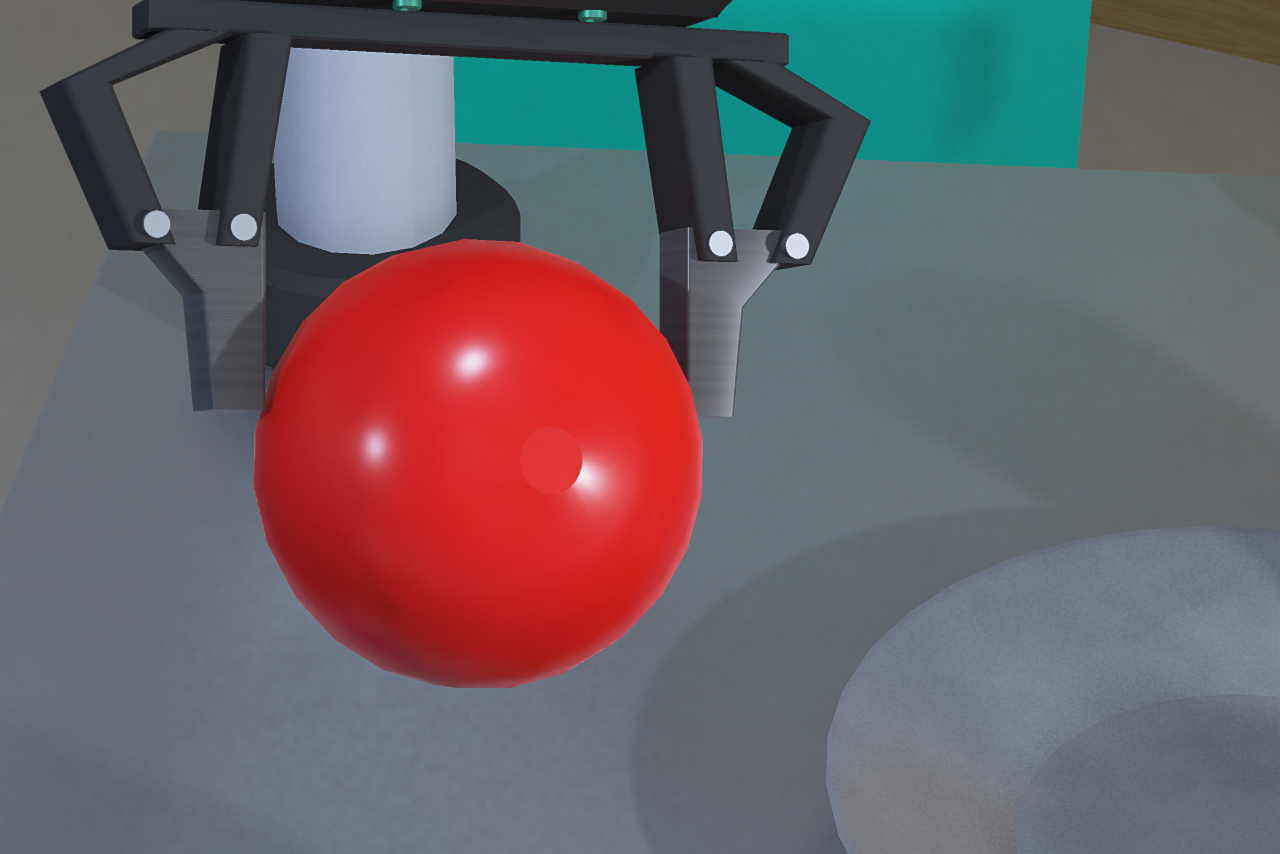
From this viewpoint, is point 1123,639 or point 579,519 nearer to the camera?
point 579,519

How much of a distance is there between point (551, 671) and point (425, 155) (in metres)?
0.41

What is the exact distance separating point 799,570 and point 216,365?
358 millimetres

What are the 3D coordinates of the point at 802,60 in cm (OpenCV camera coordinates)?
(10.5, -23.7, 225.7)

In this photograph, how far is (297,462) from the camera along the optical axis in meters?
0.58

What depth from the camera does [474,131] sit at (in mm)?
2301

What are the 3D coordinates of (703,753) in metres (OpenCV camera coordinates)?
(0.016, 0.080, 0.860)

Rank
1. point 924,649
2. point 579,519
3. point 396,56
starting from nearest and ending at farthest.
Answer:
point 579,519 < point 924,649 < point 396,56

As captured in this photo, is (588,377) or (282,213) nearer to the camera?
(588,377)

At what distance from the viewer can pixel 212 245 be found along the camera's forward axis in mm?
592

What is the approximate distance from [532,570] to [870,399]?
0.43 meters

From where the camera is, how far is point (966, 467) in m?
0.97

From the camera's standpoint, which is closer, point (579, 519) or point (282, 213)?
point (579, 519)

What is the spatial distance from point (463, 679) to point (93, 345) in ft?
1.47

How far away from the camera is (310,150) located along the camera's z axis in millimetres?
984

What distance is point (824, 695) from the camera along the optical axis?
881 mm

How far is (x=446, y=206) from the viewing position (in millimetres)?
1008

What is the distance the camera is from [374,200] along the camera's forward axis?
3.244ft

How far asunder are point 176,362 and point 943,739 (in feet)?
0.93

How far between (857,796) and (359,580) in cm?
25.5

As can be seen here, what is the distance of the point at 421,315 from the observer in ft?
1.91

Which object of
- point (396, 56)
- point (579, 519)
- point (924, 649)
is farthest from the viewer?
point (396, 56)

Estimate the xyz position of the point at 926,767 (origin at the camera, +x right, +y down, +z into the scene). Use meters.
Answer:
(0.068, 0.081, 0.834)
